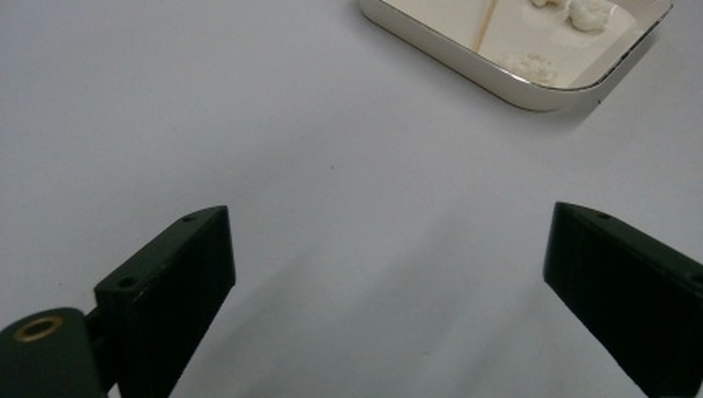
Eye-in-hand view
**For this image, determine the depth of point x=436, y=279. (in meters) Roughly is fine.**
It's 0.13 m away.

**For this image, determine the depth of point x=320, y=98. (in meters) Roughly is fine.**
It's 0.17 m away.

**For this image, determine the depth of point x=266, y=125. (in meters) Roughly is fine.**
It's 0.16 m away.

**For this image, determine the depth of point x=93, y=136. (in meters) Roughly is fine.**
It's 0.15 m away.

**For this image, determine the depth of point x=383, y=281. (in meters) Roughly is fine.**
It's 0.13 m away.

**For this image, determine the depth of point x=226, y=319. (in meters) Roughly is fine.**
It's 0.12 m away.

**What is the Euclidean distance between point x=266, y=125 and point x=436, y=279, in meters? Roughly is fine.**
Just about 0.10 m.

